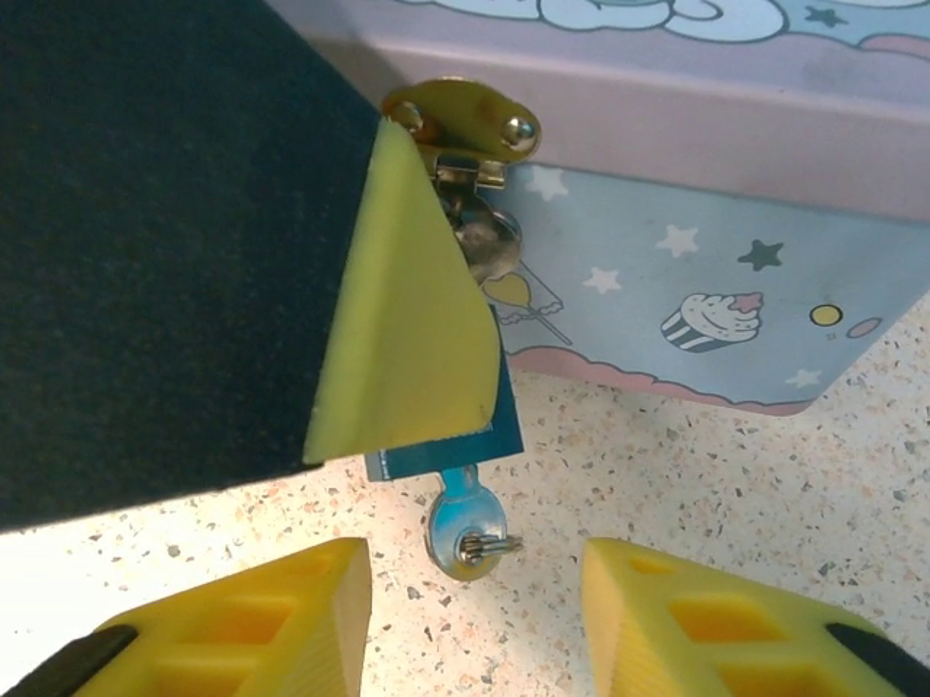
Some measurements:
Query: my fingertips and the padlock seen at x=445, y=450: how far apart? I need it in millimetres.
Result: 26 mm
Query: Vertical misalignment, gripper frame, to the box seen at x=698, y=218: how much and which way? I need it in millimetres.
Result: 52 mm up
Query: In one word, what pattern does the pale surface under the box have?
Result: Speckled
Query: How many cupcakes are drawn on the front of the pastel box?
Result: One cupcake
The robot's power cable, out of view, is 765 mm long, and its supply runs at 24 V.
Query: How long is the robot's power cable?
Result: 765 mm
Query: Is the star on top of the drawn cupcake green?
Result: No, it is pink
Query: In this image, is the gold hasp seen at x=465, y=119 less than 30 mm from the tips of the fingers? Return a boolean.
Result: false
